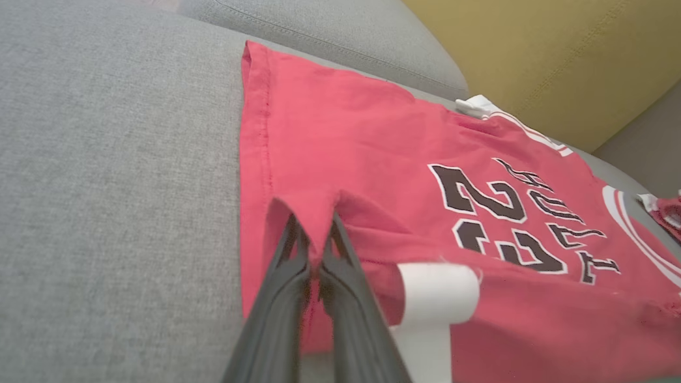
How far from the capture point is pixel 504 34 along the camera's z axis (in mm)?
679

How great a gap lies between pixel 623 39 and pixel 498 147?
44.0 cm

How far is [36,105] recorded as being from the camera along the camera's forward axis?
0.470 ft

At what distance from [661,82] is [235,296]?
2.827 feet

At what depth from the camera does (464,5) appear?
79.4 centimetres

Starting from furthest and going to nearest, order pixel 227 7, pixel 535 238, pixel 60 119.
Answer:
pixel 227 7, pixel 535 238, pixel 60 119

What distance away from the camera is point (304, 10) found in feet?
1.654

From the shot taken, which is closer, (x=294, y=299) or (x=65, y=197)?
(x=294, y=299)

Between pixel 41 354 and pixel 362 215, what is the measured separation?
4.47 inches

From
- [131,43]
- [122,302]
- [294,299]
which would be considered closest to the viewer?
[294,299]

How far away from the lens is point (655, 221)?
427 mm

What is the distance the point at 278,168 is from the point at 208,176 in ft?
0.126

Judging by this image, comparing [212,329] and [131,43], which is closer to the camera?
[212,329]

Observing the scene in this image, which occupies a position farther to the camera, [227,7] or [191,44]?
[227,7]

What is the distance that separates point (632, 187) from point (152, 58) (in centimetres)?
66.8

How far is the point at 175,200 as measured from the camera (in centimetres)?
14.1

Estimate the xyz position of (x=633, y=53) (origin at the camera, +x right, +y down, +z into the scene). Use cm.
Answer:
(50.6, -23.8, 56.5)

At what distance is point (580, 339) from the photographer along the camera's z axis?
0.163 metres

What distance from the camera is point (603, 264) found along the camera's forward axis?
25.1cm

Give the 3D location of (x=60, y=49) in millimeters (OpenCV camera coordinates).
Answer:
(-174, -89, 178)

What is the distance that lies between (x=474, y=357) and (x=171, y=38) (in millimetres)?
293

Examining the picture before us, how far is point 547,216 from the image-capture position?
0.883 ft

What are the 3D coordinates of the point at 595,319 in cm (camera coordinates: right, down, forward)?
(13.2, 6.6, 17.0)
